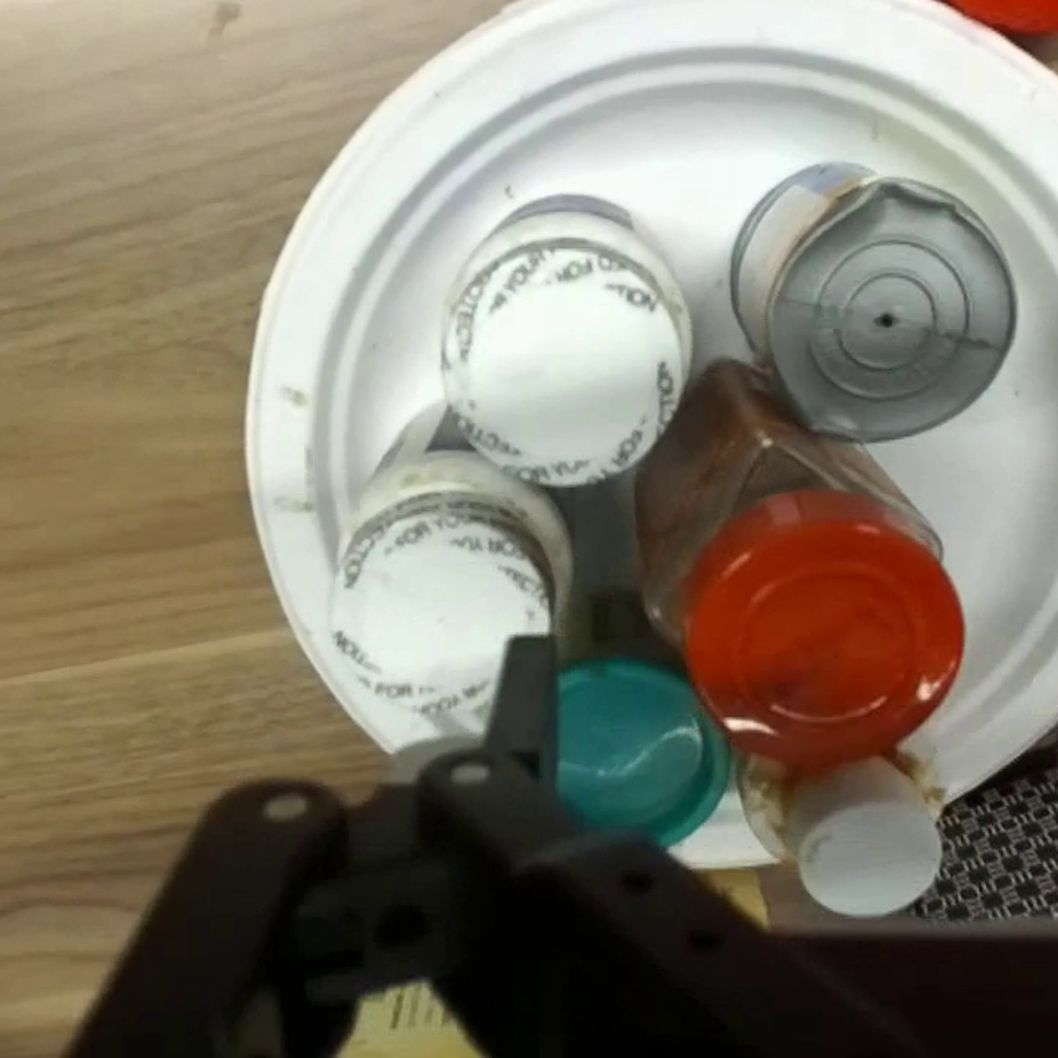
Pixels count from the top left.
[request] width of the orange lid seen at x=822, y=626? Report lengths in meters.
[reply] 0.043 meters.
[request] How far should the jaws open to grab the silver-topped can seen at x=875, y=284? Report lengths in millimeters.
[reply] 45 millimeters.
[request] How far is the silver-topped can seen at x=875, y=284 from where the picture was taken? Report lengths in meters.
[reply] 0.191 meters.
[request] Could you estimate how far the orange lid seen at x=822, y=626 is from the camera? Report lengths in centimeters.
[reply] 16.5 centimeters.
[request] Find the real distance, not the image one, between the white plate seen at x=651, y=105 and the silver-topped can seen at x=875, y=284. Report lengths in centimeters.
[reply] 7.3 centimeters.
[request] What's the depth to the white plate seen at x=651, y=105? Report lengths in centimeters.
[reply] 23.0 centimeters.
